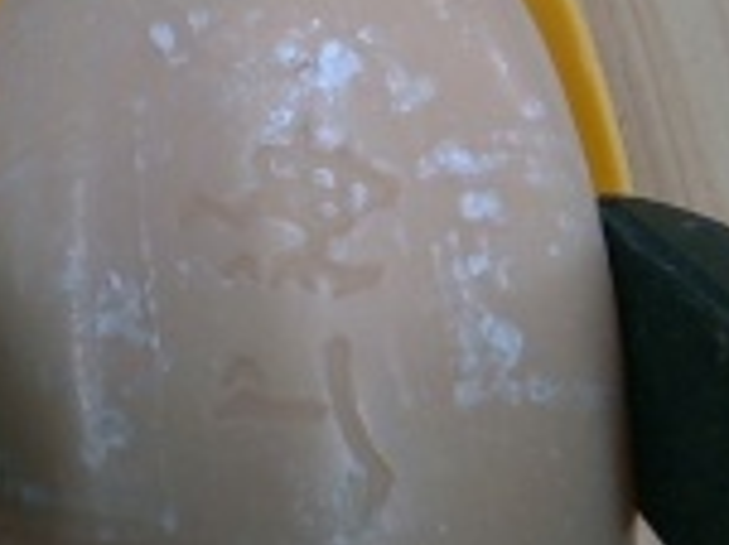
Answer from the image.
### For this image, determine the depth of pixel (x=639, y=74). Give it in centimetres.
17.8 cm from the camera.

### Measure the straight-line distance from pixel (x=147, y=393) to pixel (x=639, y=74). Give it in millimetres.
Best guess: 126 mm.

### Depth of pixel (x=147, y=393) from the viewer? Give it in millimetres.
Its depth is about 75 mm.

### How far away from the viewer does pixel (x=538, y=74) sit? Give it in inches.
Estimated at 3.6 in.

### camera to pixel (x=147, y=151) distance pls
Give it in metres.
Somewhere near 0.077 m.

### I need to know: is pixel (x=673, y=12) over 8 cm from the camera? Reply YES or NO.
YES

